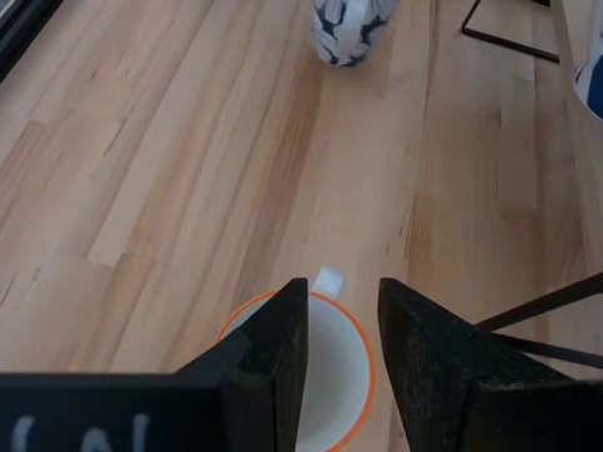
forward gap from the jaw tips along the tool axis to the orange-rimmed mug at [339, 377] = 79mm
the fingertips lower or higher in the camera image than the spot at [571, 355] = higher
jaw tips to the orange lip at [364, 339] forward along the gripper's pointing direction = 89mm
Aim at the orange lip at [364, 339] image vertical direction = down
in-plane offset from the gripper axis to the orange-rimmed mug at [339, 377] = 4mm right; 91mm down
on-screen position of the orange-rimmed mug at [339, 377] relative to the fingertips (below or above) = below
